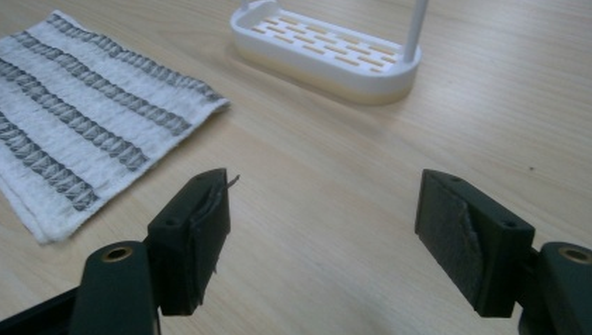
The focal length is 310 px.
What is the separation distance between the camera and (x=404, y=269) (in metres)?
0.14

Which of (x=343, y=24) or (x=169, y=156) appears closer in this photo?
(x=169, y=156)

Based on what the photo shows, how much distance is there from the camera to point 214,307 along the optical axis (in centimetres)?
13.8

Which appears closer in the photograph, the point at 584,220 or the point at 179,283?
the point at 179,283

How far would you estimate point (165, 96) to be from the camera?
9.00 inches

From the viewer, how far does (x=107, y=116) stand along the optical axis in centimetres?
22.1

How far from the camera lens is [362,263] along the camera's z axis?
0.478ft

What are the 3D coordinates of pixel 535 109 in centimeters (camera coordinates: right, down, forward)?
(15.7, -3.8, 20.0)

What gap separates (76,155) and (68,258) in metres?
0.07

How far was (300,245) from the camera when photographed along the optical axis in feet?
0.50

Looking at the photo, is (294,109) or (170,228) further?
(294,109)

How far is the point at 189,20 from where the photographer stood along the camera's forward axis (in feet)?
1.02

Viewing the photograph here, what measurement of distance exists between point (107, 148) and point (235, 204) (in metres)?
0.10

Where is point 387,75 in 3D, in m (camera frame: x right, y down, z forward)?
(0.059, -0.060, 0.199)

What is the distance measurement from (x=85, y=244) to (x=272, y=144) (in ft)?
0.39

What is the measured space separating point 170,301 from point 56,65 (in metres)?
0.29

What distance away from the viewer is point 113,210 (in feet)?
0.57
